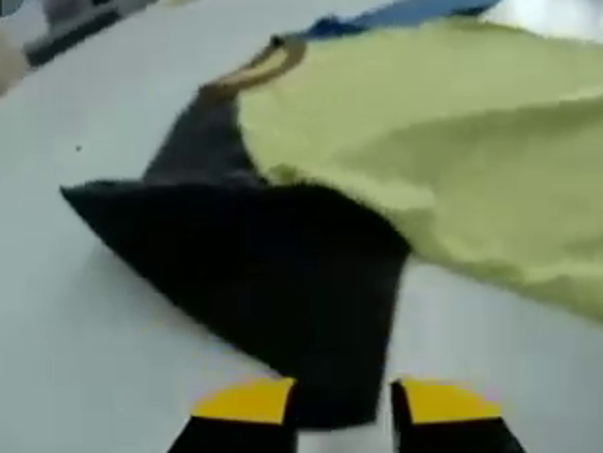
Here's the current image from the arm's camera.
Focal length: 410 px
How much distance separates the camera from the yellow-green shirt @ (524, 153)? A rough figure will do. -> 23 cm
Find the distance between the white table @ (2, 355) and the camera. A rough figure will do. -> 20 cm
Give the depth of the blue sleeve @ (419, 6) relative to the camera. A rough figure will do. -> 49 cm
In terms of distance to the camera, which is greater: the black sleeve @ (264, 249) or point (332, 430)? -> the black sleeve @ (264, 249)
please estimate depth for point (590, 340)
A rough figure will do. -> 14 cm
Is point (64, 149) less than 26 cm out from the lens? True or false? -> false
